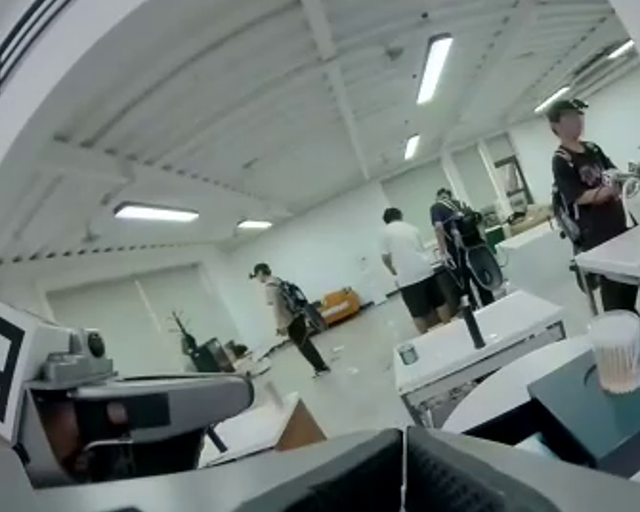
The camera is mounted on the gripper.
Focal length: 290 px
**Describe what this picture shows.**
A tilted wide-angle view shows a bright white room where four people, some wearing backpacks, stand or walk among white tables, with dark gripper jaws at the bottom edge.

**From where this photo was taken, how far away is the spot at column 474, row 130?**
500 centimetres.

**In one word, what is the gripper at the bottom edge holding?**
Nothing

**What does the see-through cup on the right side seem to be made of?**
It seems to be made of clear plastic.

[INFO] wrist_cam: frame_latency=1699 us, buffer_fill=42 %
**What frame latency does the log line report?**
The log line reports a frame latency of 1699 us.

